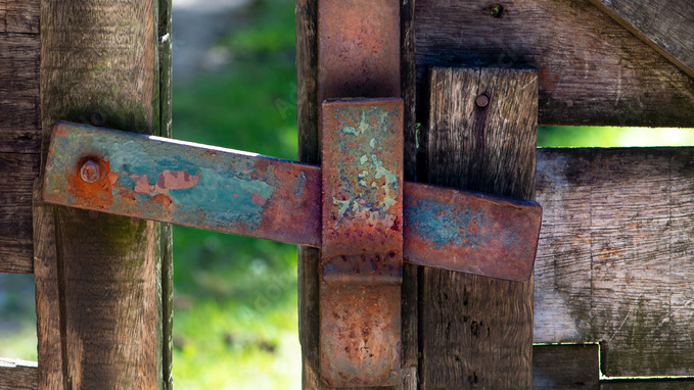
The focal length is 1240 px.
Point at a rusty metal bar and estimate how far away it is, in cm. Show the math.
Location: (277, 200)
Endpoints: (48, 163), (535, 245)
Size in pixels = sqrt((535 - 48)^2 + (245 - 163)^2) = 494 px
Physical size ≈ 36.7 cm
Depth = focal length * physical size / size in pixels = 1240 * 36.7 / 494 = 92.1 cm
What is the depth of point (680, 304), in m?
0.997
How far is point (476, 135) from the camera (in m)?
0.961
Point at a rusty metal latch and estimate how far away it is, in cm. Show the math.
Location: (317, 195)
Endpoints: (55, 126), (534, 248)
Size in pixels = sqrt((534 - 55)^2 + (248 - 126)^2) = 494 px
Physical size ≈ 36.7 cm
Depth = focal length * physical size / size in pixels = 1240 * 36.7 / 494 = 92.1 cm
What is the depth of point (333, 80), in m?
0.938
